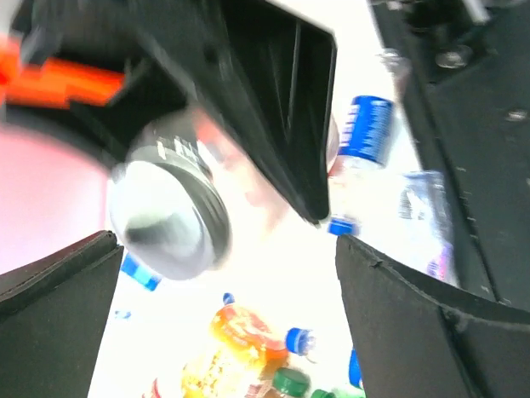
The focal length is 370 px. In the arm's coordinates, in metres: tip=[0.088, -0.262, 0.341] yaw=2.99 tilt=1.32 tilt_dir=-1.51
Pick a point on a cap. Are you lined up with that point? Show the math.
Cap: pixel (291, 381)
Spot straight below the gripper: (225, 239)
Offset right in the picture ≈ -0.162 m, after correcting for the viewing angle (in raw pixels, the point is right of the landing spot)
Offset up in the picture ≈ -0.088 m
Picture right, in the arm's axes = (cos(yaw), sin(yaw)) = (cos(2.99), sin(2.99)) = (-0.989, 0.151)
Picture up, in the arm's axes = (-sin(yaw), cos(yaw)) = (-0.151, -0.989)
Move = offset right × picture right + offset up × picture up = -0.162 × (-0.989, 0.151) + (-0.088) × (-0.151, -0.989) = (0.174, 0.063) m
Goal = tip + move = (0.088, -0.262) + (0.174, 0.063) = (0.262, -0.199) m
Length of the move = √(0.174² + 0.063²) = 0.185 m
Lined up (within 0.02 m)? 0.185 ≥ 0.02, so no
